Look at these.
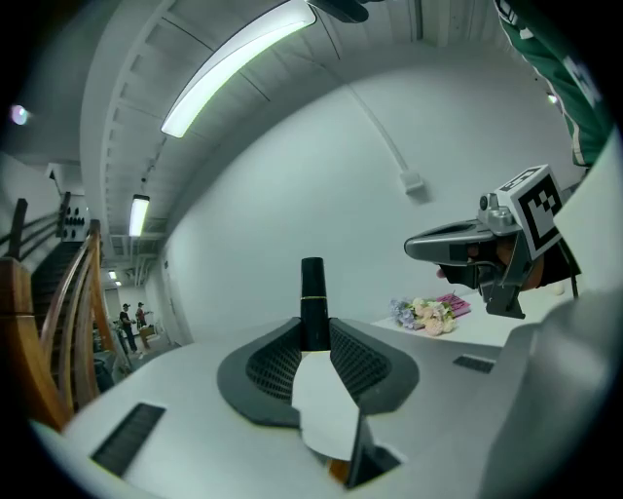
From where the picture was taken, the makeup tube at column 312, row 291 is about 0.111 m away.
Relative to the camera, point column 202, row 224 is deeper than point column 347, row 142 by 0.617 m.
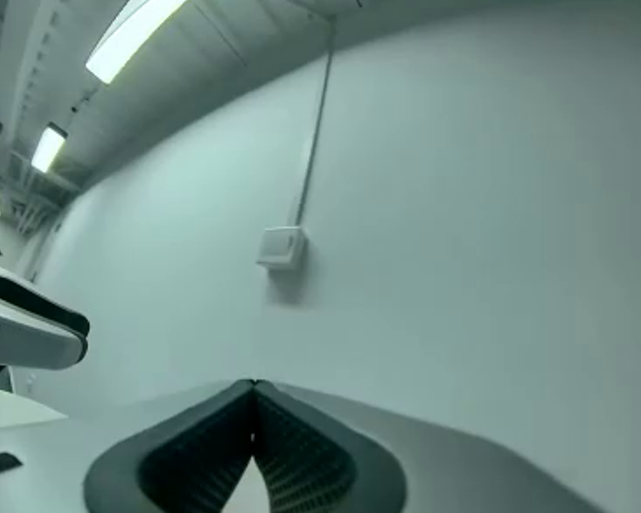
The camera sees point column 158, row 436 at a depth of 0.058 m.
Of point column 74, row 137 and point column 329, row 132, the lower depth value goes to point column 329, row 132.
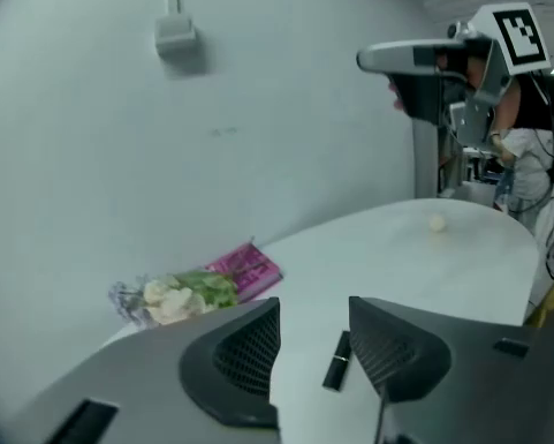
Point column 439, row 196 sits 0.946 m from the camera.
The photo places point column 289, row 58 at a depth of 0.369 m.
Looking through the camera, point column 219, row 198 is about 0.403 m away.
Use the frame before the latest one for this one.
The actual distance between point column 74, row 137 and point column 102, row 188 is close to 0.943 m.
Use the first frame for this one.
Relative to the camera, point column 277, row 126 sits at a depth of 0.867 m.
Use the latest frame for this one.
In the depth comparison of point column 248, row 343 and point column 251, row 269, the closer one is point column 248, row 343.
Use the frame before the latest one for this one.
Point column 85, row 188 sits 2.119 m from the camera.
